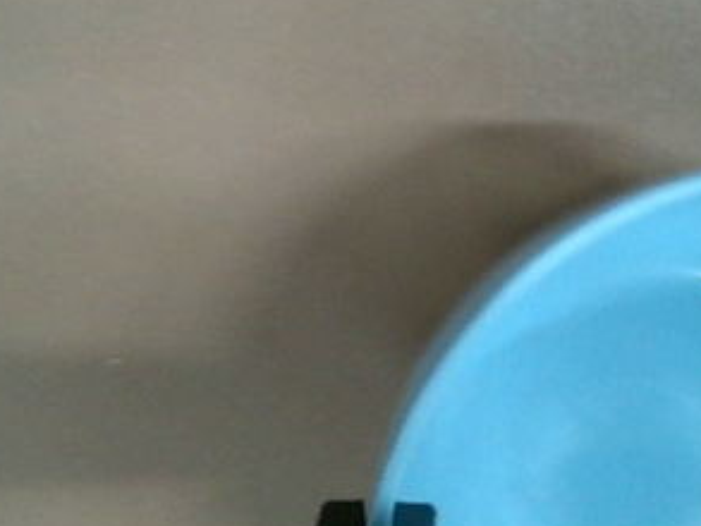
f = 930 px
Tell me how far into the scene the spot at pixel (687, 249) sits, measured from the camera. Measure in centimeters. 17.6 centimeters
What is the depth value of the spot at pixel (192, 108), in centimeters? 17.7 centimeters
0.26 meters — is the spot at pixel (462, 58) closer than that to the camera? yes
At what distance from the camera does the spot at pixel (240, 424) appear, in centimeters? 20.1 centimeters
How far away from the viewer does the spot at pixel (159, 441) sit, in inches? 7.9 inches
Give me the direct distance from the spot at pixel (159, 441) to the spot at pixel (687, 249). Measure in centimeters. 11.6 centimeters
